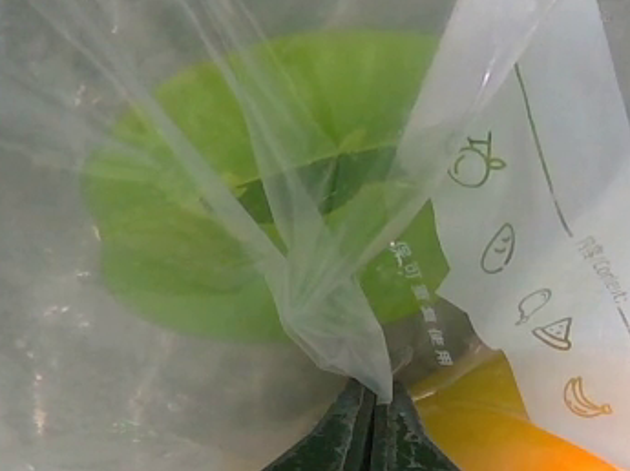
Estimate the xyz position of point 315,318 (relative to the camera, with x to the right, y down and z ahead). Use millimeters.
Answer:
(0, 19, 165)

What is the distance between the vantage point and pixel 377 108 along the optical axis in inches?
6.55

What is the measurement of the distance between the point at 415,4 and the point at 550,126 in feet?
0.137

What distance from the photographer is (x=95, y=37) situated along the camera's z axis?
0.508 feet

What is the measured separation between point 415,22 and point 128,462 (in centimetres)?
12.5

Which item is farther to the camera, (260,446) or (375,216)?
(260,446)

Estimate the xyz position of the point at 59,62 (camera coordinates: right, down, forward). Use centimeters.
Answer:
(-5.1, -3.4, 15.5)

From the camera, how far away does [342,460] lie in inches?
3.73

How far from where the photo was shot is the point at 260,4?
0.160 m

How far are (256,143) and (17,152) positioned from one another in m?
0.048

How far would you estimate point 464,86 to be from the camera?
0.524 feet

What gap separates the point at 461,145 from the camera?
0.517ft

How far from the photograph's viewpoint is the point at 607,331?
138 mm

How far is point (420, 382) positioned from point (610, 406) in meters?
0.050

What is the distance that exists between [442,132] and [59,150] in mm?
81

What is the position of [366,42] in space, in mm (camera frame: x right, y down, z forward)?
(12, -43, 165)

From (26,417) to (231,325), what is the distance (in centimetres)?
5.0

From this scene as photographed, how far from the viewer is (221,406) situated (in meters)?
0.179

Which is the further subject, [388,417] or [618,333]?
[618,333]

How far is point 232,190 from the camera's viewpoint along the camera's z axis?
16.6cm

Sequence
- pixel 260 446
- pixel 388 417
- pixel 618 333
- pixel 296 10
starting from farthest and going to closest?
pixel 260 446
pixel 296 10
pixel 618 333
pixel 388 417

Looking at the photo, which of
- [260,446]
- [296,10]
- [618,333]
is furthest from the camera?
[260,446]

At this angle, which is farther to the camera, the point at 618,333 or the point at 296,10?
the point at 296,10
